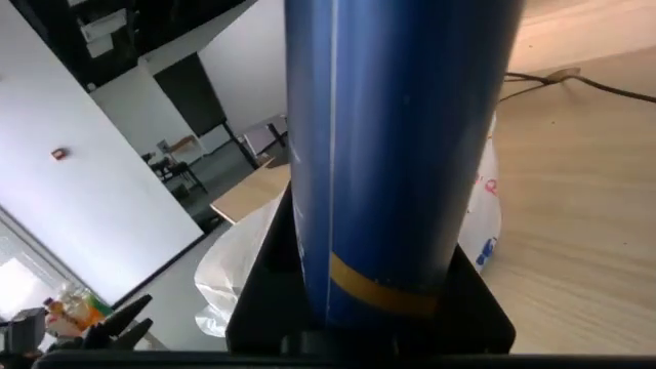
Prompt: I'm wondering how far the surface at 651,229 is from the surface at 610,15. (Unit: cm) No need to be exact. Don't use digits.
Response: thirty-five centimetres

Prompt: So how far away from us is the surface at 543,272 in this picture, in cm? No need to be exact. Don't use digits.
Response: twenty-five centimetres

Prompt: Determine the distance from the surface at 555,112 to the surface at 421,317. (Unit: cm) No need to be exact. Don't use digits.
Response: forty-seven centimetres

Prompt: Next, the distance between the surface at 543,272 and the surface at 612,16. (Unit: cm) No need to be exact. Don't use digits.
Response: thirty-nine centimetres

